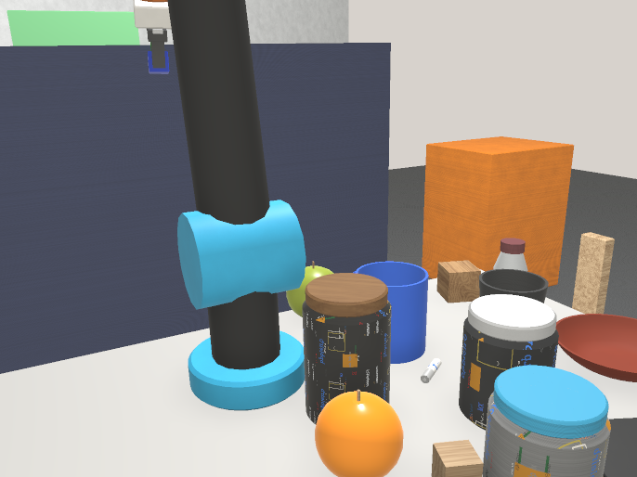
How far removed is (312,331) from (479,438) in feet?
0.63

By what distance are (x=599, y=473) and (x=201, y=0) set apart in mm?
528

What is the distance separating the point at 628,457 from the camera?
455 millimetres

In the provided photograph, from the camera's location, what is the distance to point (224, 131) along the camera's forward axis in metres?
0.53

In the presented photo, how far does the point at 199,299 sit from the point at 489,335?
28.5 centimetres

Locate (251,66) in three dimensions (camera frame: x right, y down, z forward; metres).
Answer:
(-0.069, -0.177, 0.548)

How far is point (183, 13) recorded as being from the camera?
517 millimetres

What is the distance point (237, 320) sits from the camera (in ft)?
1.84

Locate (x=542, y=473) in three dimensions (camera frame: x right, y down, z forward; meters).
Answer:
(0.166, 0.175, 0.401)

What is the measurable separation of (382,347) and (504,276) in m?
0.22

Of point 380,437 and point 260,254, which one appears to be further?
point 260,254

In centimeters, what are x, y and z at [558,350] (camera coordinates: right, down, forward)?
(30.0, 14.0, 67.8)

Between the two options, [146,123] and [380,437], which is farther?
[146,123]

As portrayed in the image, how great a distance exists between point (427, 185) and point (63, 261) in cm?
205.0

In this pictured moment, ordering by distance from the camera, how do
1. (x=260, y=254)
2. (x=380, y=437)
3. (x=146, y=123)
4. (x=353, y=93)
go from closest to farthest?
(x=380, y=437) < (x=260, y=254) < (x=146, y=123) < (x=353, y=93)

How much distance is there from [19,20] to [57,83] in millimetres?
1399

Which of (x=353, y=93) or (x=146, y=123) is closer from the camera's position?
(x=146, y=123)

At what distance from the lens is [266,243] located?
541 mm

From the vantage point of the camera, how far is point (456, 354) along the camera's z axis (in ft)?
2.21

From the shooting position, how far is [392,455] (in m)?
0.44

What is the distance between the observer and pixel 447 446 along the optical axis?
0.46 metres

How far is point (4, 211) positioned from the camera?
0.87 metres

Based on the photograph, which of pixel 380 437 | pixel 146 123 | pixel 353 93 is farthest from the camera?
pixel 353 93
